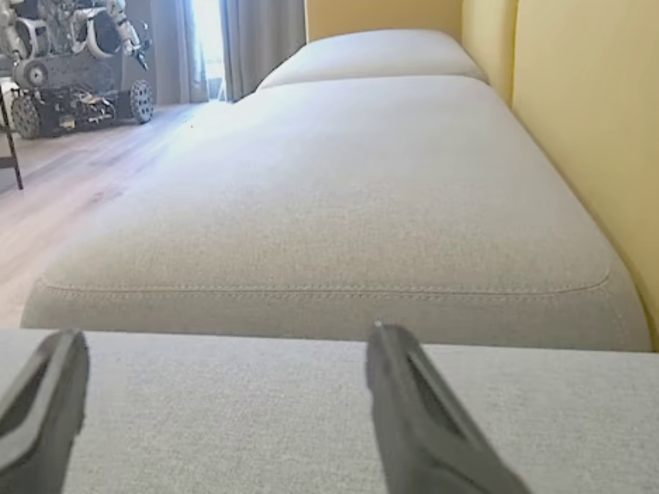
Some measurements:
Measured from the camera, pixel column 260, row 208 is 69.7 centimeters away.
From the camera, pixel column 531, row 236 is more distant than pixel column 406, row 472 by 55.8 centimeters.
The z-distance from the camera to pixel column 621, row 448 is 30.3 centimeters.
For pixel column 538, row 98 versus pixel column 510, row 84, the deeper object is pixel column 510, row 84.
From the lens, pixel column 573, row 463 is about 29.0 centimeters away.
